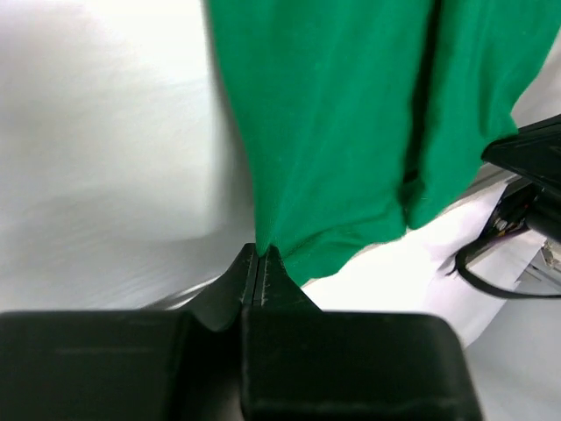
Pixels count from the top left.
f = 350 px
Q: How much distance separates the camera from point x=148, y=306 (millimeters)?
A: 155 mm
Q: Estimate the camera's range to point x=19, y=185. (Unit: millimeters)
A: 98 mm
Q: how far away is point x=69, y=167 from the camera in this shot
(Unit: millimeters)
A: 103 mm
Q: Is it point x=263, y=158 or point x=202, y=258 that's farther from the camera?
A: Point x=202, y=258
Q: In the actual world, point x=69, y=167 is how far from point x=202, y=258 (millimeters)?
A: 70 mm
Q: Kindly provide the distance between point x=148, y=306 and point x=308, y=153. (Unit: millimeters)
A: 99 mm
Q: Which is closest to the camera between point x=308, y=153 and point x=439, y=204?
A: Point x=308, y=153
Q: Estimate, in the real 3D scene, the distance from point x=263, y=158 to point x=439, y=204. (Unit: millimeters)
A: 153 mm
